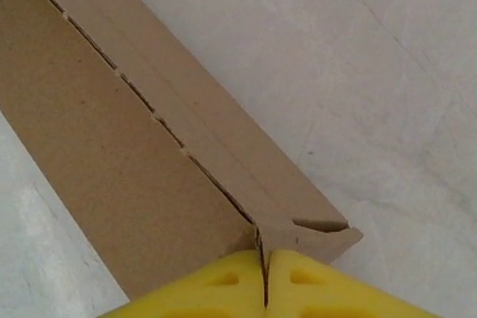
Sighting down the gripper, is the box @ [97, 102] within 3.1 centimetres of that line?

Nope

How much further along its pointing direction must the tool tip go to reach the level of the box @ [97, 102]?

3.9 centimetres more.

